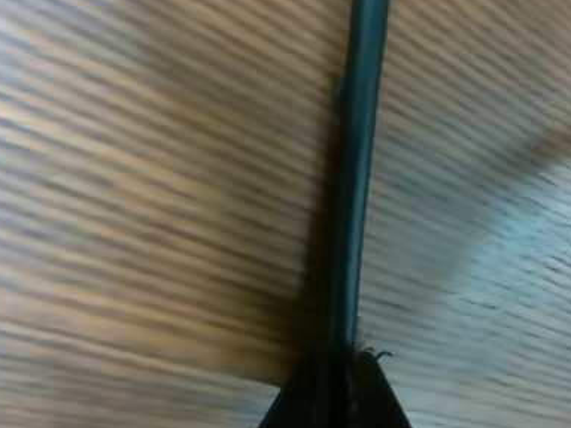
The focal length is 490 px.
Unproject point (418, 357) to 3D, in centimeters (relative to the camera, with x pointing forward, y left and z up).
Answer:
(10.2, -2.9, -3.1)

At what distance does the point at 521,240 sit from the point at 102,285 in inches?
3.15

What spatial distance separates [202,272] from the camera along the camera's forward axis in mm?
85

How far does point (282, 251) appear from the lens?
0.086 metres

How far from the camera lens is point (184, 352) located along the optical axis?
0.090 metres

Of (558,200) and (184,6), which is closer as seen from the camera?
(184,6)

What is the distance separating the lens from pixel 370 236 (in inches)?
3.48

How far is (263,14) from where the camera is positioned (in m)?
0.071

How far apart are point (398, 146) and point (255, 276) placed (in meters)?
0.034

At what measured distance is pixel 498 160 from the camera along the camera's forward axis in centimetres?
8.8

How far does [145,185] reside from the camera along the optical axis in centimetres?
7.7

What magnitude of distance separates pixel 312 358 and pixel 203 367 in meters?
0.021

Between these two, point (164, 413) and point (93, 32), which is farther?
point (164, 413)

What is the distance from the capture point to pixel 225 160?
3.07 inches

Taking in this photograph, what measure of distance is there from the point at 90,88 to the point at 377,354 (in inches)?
2.83

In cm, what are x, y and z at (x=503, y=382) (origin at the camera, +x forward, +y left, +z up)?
(11.1, -5.2, -4.1)

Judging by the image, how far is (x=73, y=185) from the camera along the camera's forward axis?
0.075 meters

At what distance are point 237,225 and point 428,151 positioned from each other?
0.118 feet

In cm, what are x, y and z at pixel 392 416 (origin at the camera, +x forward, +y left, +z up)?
(6.6, -1.5, -2.8)

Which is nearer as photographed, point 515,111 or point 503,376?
point 515,111

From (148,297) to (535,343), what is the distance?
0.286ft
